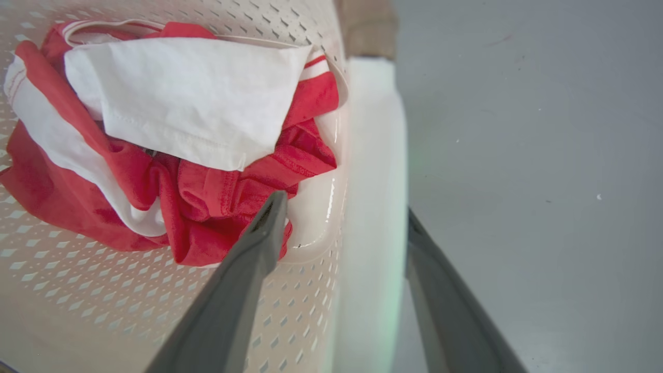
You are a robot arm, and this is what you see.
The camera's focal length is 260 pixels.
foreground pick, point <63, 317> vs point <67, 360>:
point <67, 360>
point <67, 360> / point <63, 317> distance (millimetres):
40
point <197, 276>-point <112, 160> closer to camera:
point <112, 160>
